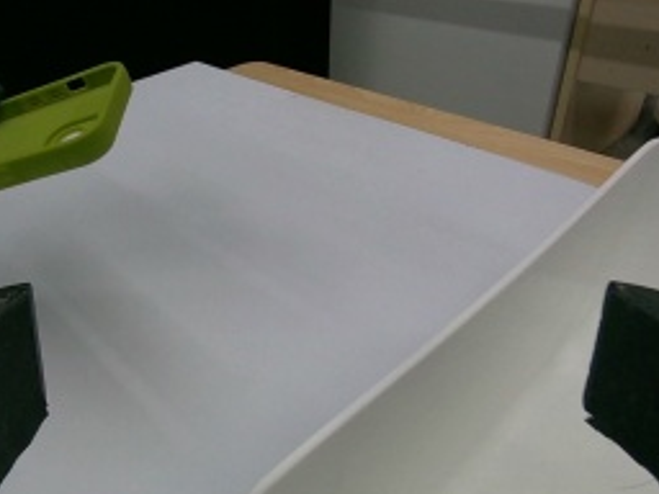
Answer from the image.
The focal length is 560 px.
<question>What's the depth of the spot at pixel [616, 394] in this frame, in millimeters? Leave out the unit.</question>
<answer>94</answer>
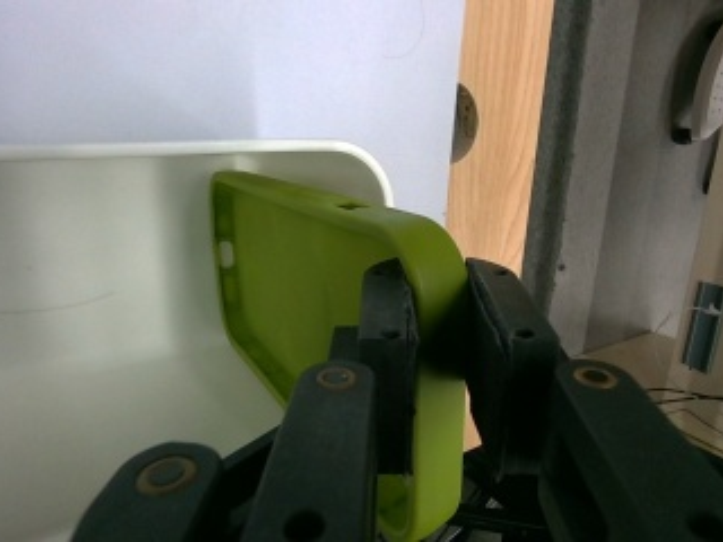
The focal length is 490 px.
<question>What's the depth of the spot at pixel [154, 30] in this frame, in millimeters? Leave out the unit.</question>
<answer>190</answer>
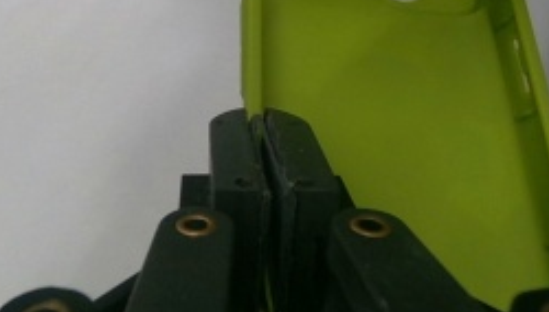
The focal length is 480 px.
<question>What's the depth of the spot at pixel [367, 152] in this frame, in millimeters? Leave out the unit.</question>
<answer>106</answer>
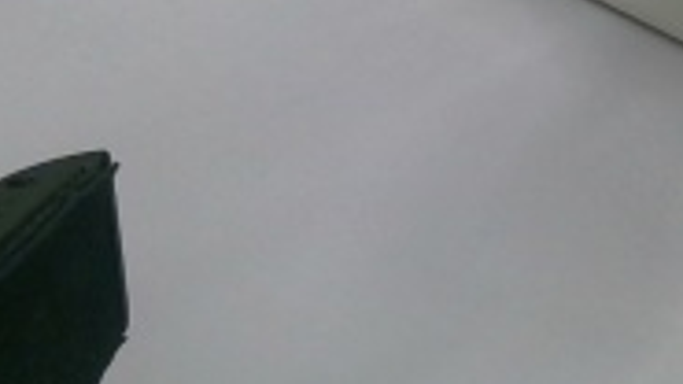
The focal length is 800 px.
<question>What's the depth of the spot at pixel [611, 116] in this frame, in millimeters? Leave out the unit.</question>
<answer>334</answer>
